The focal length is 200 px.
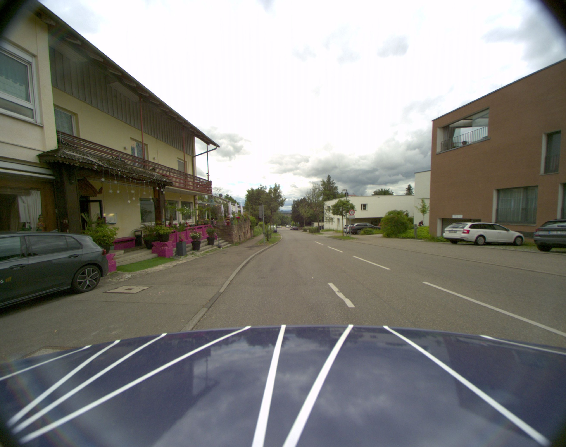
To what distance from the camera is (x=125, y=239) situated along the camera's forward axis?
9784 millimetres

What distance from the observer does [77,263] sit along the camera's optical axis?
4521 millimetres

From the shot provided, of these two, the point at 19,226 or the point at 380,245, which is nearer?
the point at 19,226

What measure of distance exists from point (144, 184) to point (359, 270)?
32.1 ft

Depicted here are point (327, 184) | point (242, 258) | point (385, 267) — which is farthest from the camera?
point (327, 184)

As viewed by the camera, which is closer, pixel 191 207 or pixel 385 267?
pixel 385 267

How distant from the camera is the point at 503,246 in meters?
12.3

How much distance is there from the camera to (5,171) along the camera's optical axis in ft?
16.0

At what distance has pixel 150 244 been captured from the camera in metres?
9.41

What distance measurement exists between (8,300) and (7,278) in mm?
380

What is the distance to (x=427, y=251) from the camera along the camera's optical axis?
1262cm

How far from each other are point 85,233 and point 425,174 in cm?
3713

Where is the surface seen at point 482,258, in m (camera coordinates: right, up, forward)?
(9.65, -1.62, 9.69)

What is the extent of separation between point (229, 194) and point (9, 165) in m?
61.6

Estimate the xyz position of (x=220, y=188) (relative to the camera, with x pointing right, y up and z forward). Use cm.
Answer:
(-992, 581, 3071)

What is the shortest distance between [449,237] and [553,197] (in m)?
6.28

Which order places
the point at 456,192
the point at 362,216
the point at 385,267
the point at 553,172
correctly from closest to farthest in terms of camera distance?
the point at 385,267
the point at 553,172
the point at 456,192
the point at 362,216

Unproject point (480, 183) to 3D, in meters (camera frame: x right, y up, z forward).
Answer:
(15.65, 3.34, 15.88)

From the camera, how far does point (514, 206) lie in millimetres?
14432

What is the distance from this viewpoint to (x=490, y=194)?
1528 cm

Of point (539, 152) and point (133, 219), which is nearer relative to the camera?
point (133, 219)

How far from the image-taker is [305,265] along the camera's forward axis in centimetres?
915

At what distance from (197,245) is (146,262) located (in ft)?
10.3
